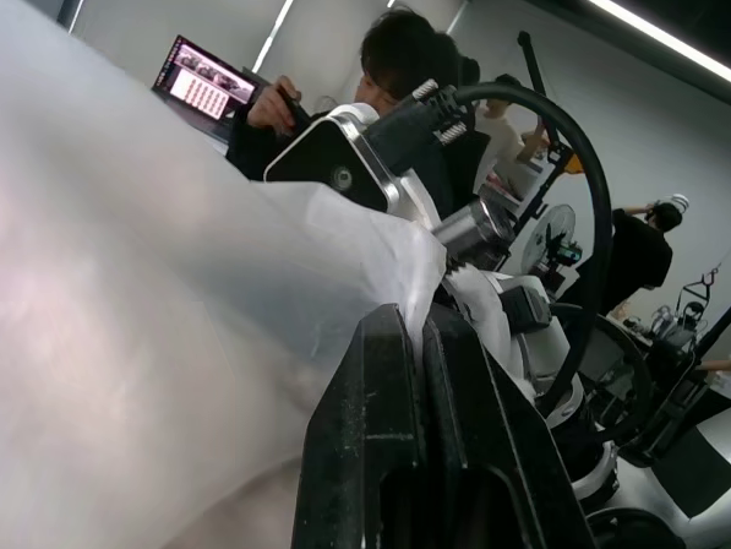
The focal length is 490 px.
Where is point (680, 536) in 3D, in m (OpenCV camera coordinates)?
(0.178, 0.149, 0.270)

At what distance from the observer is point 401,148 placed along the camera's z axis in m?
0.144

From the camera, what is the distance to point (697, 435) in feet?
1.003

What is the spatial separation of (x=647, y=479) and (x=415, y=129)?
11.10 inches

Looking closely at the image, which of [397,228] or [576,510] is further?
[397,228]

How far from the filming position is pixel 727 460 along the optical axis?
0.931 feet

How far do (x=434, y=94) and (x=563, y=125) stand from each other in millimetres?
47

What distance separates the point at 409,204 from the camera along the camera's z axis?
15.8 centimetres

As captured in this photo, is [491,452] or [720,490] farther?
[720,490]

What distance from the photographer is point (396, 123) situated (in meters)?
0.145

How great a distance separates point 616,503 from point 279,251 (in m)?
0.287

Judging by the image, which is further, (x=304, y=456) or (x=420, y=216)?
(x=420, y=216)

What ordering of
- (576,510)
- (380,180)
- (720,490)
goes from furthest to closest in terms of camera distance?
1. (720,490)
2. (380,180)
3. (576,510)

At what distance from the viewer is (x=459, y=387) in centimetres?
6.8

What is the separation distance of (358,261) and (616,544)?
27.3 cm

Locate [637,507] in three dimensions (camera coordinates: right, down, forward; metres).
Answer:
(0.161, 0.138, 0.281)

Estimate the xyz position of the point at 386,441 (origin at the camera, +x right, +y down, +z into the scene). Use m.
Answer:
(0.003, 0.021, 0.060)

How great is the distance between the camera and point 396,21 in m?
0.918

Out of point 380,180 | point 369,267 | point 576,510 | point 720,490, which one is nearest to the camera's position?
point 576,510

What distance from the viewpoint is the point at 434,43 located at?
0.919 metres

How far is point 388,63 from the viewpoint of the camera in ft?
2.999
